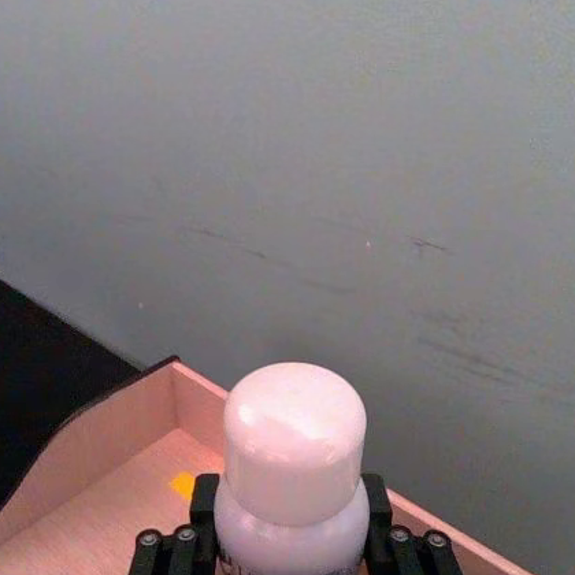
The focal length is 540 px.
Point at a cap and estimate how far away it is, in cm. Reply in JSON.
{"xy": [296, 420], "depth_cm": 12.1}
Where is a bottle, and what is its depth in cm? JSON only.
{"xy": [292, 509], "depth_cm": 12.4}
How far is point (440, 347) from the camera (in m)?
0.315
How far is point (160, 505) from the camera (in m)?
0.315
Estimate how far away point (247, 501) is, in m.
0.129
